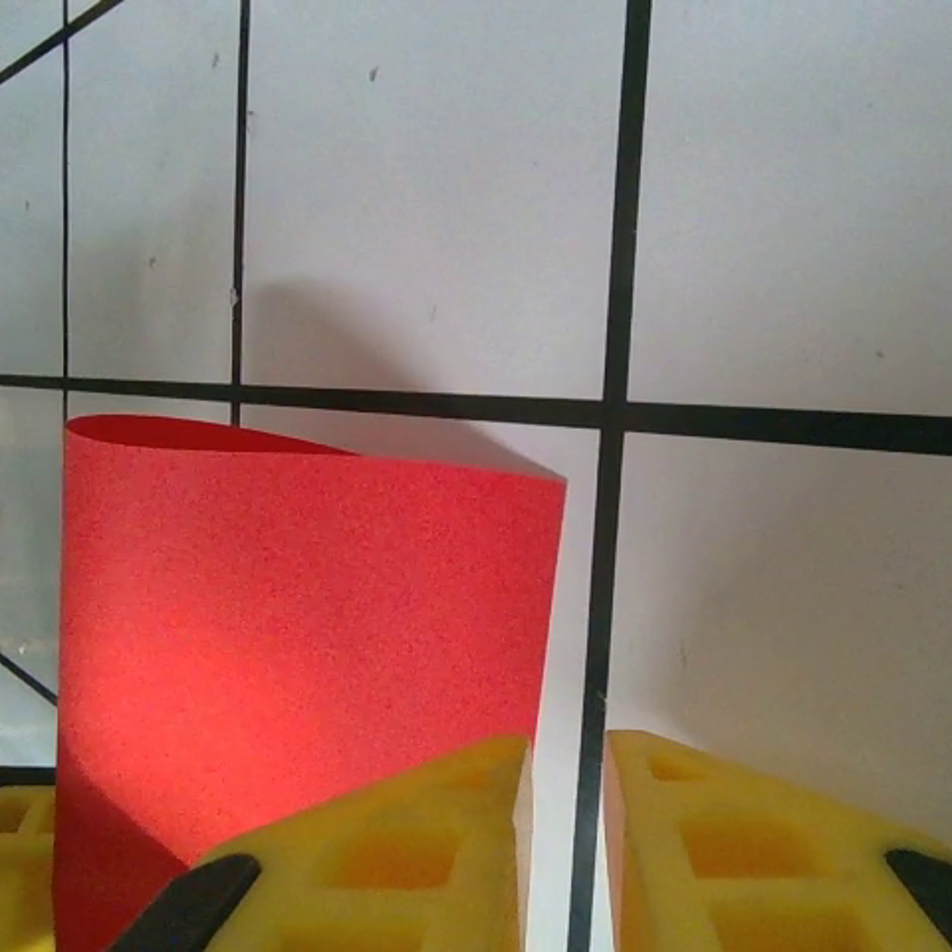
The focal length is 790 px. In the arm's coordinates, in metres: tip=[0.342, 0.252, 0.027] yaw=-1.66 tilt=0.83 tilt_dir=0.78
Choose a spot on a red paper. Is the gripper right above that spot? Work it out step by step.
Red paper: pixel (300, 619)
Spot straight below the gripper: (639, 742)
Error right in the image ≈ -0.047 m
Error up in the image ≈ 0.016 m
Image right, in the arm's axes = (cos(yaw), sin(yaw)) = (cos(-1.66), sin(-1.66)) = (-0.089, -0.996)
Image up, in the arm's axes = (-sin(yaw), cos(yaw)) = (0.996, -0.089)
Move = error right · image right + error up · image up = -0.047 · (-0.089, -0.996) + 0.016 · (0.996, -0.089) = (0.020, 0.045) m
Target = tip + move = (0.342, 0.252) + (0.020, 0.045) = (0.362, 0.297) m
Distance to move = √(0.020² + 0.045²) = 0.049 m
Lined up (within 0.02 m)? 0.049 ≥ 0.02, so no
